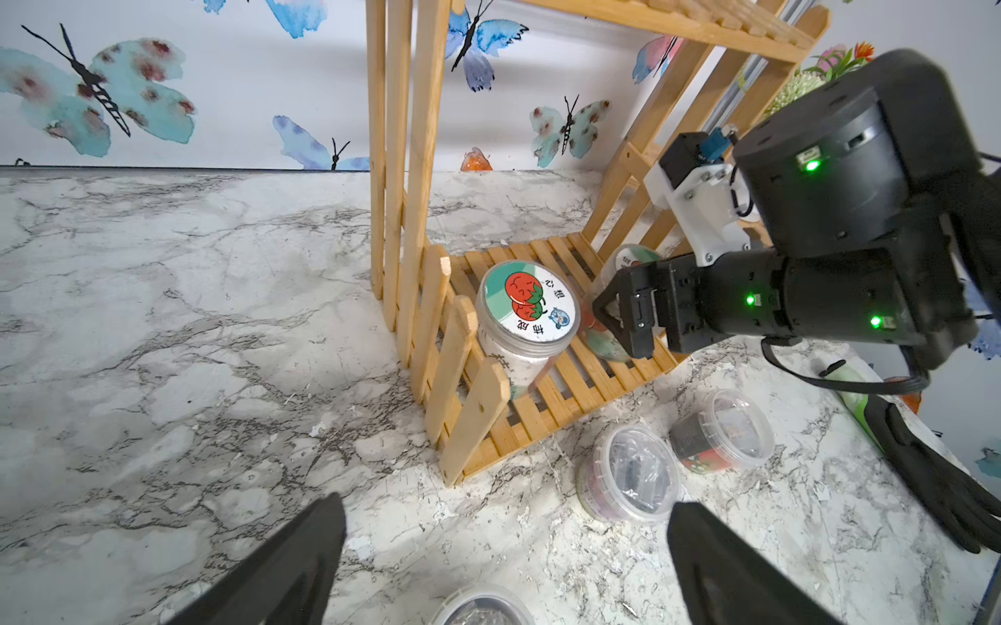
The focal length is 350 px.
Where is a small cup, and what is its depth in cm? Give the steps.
Position in the image: (724, 437)
Edge pixels: (689, 469), (759, 410)
Size in pixels = √((759 - 689)² + (469 - 410)²) = 92 px
Real size ≈ 8.4 cm
Distance = focal length · real size / size in pixels = 350 · 8.4 / 92 = 32.0 cm
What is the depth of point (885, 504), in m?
0.408
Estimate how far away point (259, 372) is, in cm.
29.0
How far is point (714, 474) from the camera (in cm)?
36.4
